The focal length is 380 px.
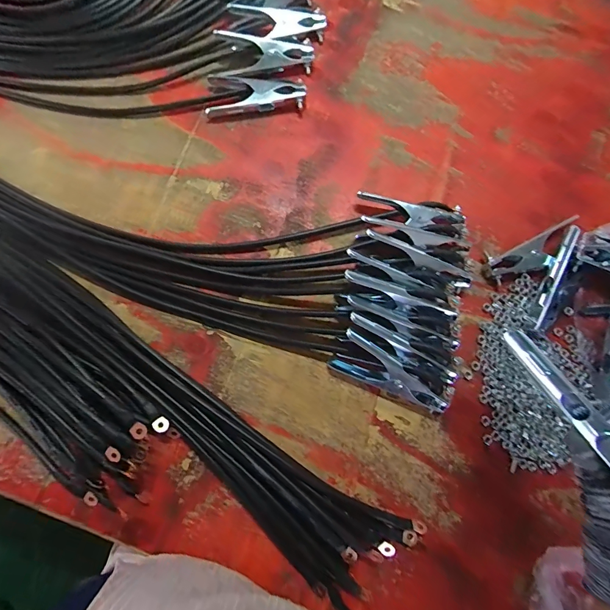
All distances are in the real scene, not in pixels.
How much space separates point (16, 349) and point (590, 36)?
0.87 m

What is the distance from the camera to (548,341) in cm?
45.8

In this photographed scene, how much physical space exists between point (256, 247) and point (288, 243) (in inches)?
1.63

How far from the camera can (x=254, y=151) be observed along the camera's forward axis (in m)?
0.52

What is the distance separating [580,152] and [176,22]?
602 millimetres

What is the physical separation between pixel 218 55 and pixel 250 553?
0.65 m

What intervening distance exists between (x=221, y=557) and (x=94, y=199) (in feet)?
1.52

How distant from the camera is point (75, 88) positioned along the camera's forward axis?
0.55 m

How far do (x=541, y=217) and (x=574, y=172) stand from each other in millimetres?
91

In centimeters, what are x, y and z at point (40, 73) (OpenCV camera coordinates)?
(-38.4, -33.6, 55.5)

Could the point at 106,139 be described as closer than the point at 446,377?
No

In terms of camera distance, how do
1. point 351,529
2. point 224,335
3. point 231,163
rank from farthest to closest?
point 231,163 > point 224,335 > point 351,529

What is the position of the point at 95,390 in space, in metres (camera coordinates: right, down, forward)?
(-0.229, 0.094, 0.417)

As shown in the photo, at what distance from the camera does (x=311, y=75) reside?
551 mm

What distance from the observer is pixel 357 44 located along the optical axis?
56.3 centimetres

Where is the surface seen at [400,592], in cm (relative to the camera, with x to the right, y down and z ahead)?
(10.2, 30.6, 40.7)

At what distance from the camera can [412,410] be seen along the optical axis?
45.0 centimetres

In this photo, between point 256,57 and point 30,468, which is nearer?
point 30,468

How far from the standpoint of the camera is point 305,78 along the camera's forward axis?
21.69 inches

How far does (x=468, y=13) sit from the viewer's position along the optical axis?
0.58m

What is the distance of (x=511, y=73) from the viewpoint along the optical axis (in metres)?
0.55

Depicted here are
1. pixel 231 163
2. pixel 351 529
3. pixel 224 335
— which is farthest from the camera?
pixel 231 163

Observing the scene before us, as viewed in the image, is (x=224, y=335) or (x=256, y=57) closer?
(x=224, y=335)
